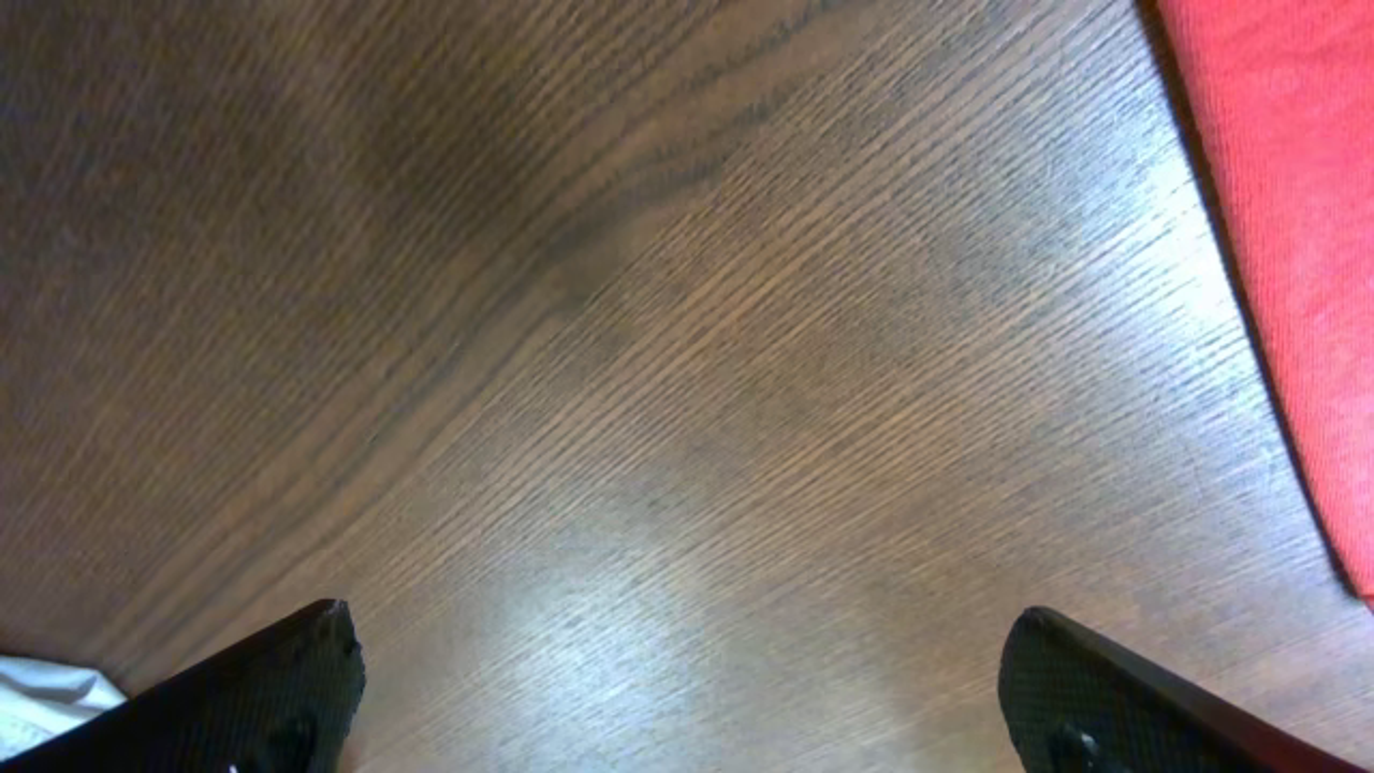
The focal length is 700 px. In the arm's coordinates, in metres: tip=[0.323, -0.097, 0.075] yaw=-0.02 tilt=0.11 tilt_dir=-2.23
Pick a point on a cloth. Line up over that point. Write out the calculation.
Cloth: pixel (1276, 54)
Where the gripper would land: (705, 354)
Offset right in the image ≈ 0.102 m
Offset up in the image ≈ 0.067 m
Image right, in the arm's axes = (cos(yaw), sin(yaw)) = (cos(-0.02), sin(-0.02)) = (1.000, -0.020)
Image up, in the arm's axes = (-sin(yaw), cos(yaw)) = (0.020, 1.000)
Move = offset right × image right + offset up × image up = 0.102 × (1.000, -0.020) + 0.067 × (0.020, 1.000) = (0.103, 0.065) m
Target = tip + move = (0.323, -0.097) + (0.103, 0.065) = (0.426, -0.032) m
Length of the move = √(0.103² + 0.065²) = 0.122 m
Already lined up (within 0.02 m)? 0.122 ≥ 0.02, so no
